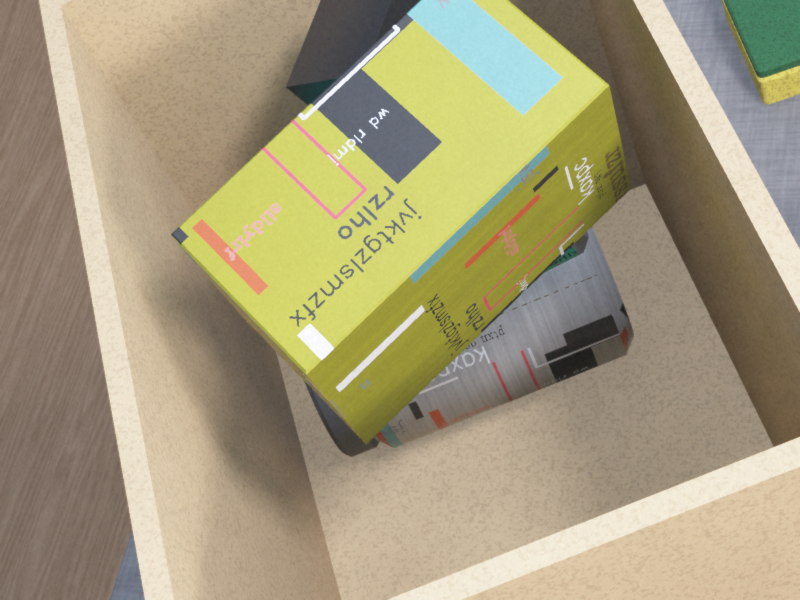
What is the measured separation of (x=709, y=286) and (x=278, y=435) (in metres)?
0.185

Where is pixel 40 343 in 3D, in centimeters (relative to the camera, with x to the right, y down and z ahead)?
(-36.0, 4.4, 174.6)

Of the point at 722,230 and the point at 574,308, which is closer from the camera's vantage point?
the point at 722,230

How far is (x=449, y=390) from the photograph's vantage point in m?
0.694

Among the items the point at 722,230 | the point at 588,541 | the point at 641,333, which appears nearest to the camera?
the point at 588,541

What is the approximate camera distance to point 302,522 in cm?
69.4

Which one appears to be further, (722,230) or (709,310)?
(709,310)

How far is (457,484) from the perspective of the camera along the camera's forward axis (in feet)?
2.377

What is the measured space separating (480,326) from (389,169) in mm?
80

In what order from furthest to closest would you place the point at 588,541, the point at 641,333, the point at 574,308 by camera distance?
1. the point at 641,333
2. the point at 574,308
3. the point at 588,541

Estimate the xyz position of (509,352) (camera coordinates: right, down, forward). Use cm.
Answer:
(4.3, 2.1, 68.8)

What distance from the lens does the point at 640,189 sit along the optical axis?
0.787 metres

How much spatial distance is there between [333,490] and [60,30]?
0.231 m

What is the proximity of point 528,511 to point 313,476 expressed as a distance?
99 millimetres

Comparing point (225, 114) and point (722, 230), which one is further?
point (225, 114)

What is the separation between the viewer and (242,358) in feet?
2.325

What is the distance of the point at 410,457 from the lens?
2.426 feet

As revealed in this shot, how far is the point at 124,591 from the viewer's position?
2.453 ft

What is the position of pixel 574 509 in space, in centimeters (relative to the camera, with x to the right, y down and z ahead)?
(7.0, 8.4, 70.1)

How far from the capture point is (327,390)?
526 millimetres

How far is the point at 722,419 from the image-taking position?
704 mm

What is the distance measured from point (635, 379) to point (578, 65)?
234 millimetres

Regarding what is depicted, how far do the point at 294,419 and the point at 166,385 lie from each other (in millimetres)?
213
